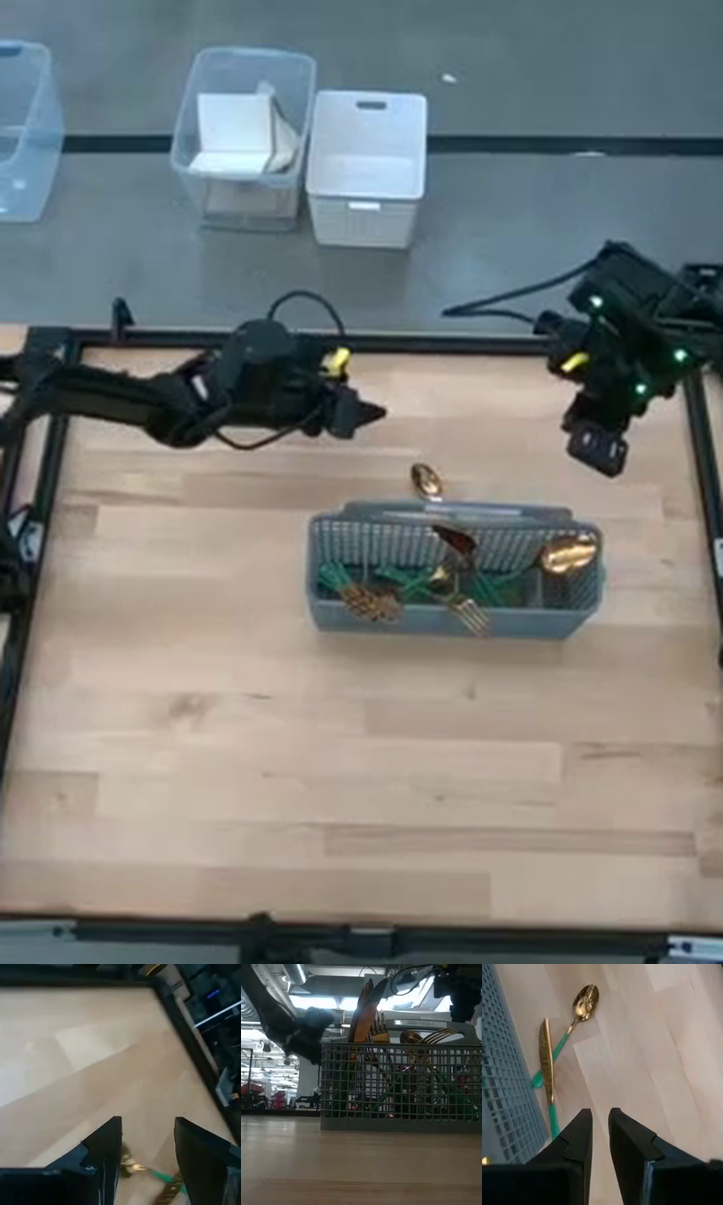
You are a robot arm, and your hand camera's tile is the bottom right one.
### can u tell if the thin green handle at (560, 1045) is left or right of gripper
Pretty sure it's left.

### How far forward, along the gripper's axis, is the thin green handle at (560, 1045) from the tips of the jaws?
Around 9.4in to go.

